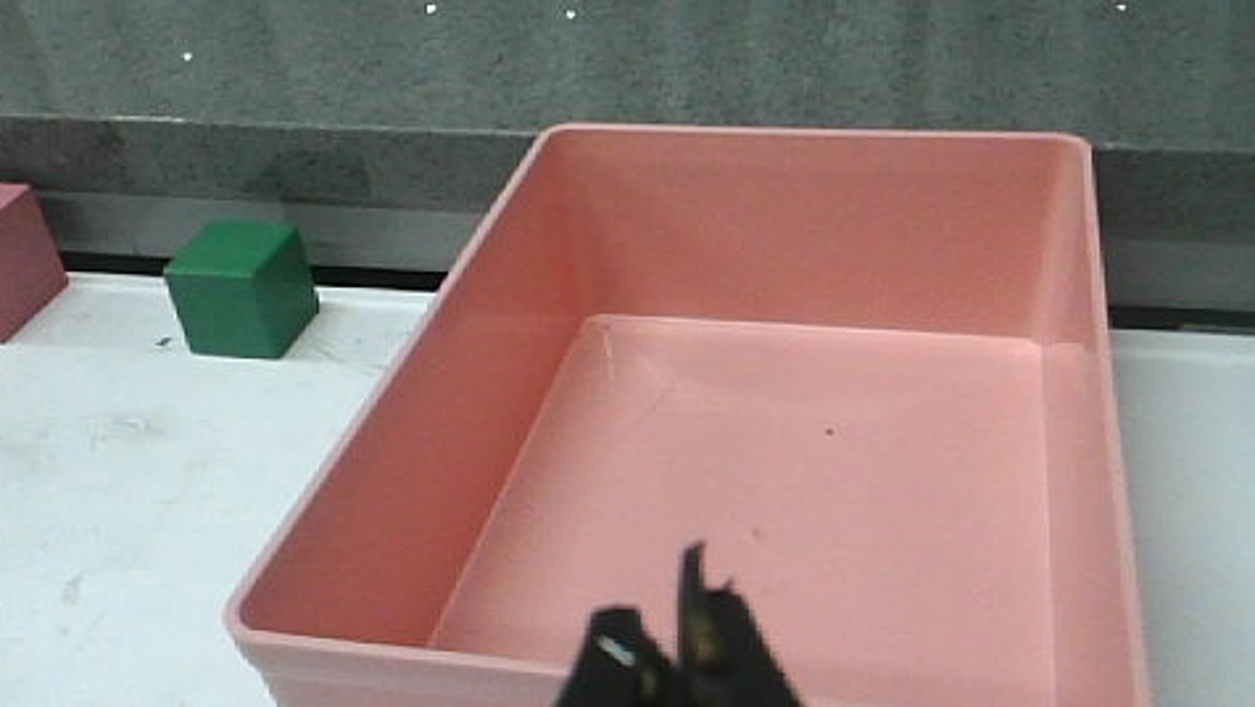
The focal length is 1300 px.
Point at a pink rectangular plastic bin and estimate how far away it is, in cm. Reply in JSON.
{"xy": [810, 352], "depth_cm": 60.0}
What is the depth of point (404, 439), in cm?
44.6
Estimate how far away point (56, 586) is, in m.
0.517
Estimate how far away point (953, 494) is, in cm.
51.3
